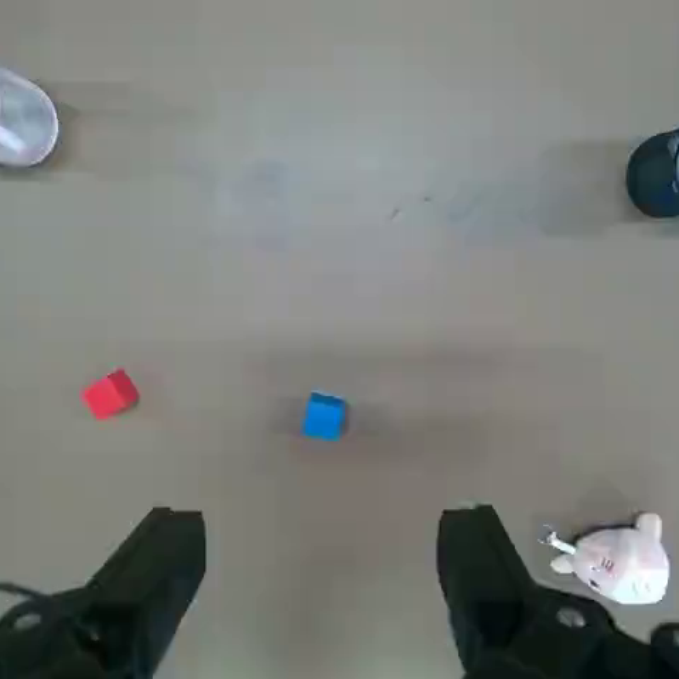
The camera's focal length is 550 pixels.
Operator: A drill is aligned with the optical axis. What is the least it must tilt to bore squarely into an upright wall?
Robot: 80 degrees
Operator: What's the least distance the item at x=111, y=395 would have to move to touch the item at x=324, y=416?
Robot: 17 cm
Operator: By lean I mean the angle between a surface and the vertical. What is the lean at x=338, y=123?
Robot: 90 degrees
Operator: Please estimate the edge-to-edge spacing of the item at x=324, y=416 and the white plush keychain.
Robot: 25 cm
